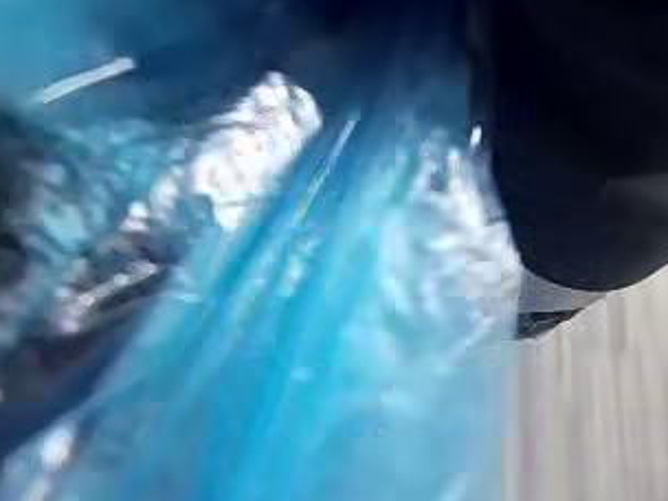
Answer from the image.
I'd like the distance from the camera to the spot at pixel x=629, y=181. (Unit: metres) 0.066m
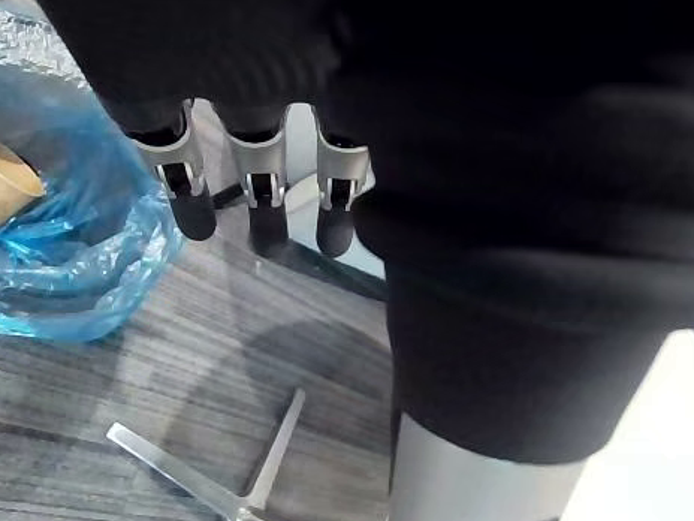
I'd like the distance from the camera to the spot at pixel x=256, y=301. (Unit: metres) 0.750m
